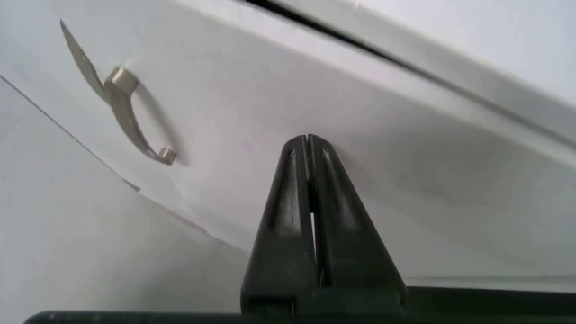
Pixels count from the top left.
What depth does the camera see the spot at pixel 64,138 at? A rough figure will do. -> 81 centimetres.
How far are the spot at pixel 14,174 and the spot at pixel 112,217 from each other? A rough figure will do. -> 27 centimetres.
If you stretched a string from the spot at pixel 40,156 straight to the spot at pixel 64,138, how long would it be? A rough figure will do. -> 8 centimetres.
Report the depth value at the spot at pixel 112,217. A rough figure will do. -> 80 centimetres.
